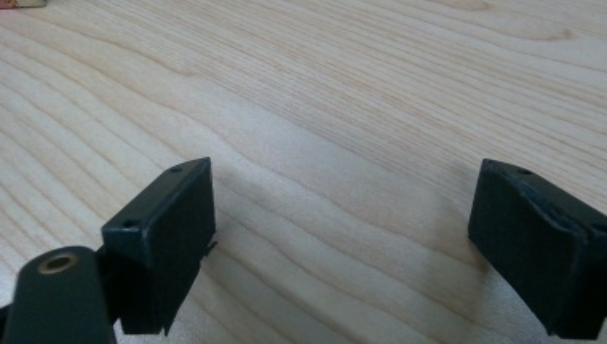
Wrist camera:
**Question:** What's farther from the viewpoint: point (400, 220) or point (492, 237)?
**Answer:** point (400, 220)

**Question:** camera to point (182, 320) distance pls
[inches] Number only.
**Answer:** 3.7

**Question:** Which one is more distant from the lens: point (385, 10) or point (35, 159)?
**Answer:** point (385, 10)

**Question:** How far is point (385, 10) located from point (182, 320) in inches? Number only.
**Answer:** 5.5

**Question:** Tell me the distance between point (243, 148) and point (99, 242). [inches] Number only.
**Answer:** 2.1

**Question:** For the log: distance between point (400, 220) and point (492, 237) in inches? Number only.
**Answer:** 1.1

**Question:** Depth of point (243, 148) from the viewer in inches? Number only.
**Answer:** 4.7

